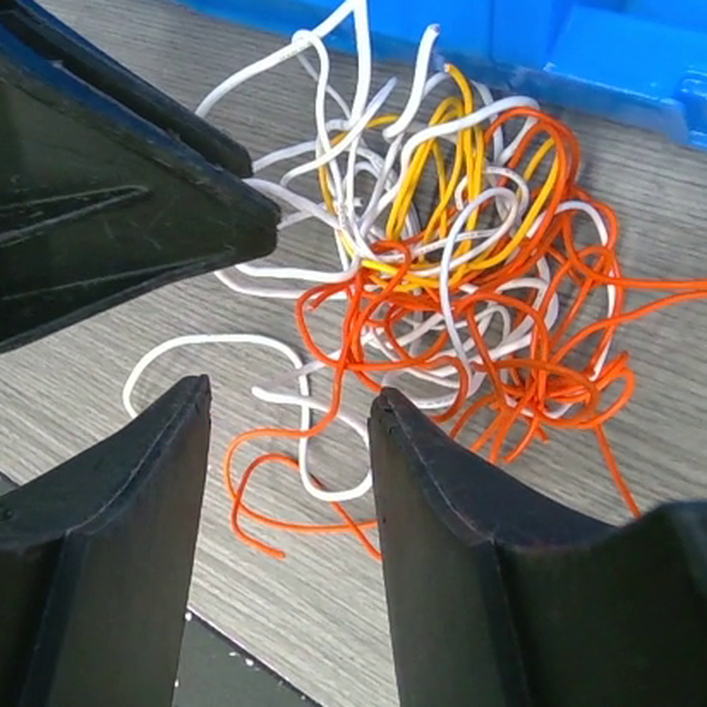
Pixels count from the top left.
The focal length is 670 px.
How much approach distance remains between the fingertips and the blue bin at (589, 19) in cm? 5.5 cm ahead.
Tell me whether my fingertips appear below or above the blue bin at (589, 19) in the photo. In the photo, the fingertips are below the blue bin at (589, 19).
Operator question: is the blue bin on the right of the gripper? yes
